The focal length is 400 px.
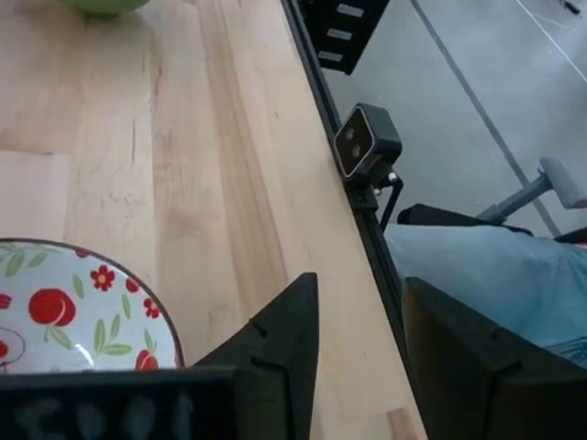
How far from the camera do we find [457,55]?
2.361 m

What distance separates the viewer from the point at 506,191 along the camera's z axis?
5.711ft

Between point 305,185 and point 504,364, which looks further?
point 305,185

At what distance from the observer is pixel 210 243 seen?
25.2cm

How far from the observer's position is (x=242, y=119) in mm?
324

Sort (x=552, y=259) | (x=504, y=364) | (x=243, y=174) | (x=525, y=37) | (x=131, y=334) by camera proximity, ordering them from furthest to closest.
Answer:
(x=525, y=37), (x=552, y=259), (x=243, y=174), (x=131, y=334), (x=504, y=364)

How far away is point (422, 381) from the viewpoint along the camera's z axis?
0.087 metres

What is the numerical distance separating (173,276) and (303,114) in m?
0.190

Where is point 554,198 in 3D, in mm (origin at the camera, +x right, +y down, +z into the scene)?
(1300, -108, 1851)

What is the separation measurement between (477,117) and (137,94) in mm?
2090

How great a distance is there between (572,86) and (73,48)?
11.223 feet

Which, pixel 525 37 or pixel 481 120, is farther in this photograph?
pixel 525 37

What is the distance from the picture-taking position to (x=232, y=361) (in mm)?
63

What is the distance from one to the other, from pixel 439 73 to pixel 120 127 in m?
2.221

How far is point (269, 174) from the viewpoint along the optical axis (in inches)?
11.79

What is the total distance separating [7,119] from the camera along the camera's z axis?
0.258 m

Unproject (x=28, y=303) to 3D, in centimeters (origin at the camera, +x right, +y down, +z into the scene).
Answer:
(-11.0, 3.5, 17.5)
